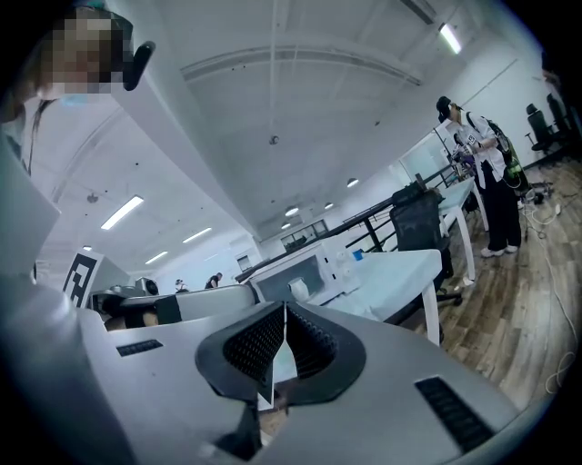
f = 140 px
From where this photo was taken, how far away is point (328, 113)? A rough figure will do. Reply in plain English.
It's about 244cm away.
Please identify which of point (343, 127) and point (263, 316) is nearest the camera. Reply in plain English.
Point (263, 316).
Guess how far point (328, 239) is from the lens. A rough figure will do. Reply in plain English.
That's 55cm.
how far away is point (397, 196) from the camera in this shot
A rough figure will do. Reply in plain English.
113cm.
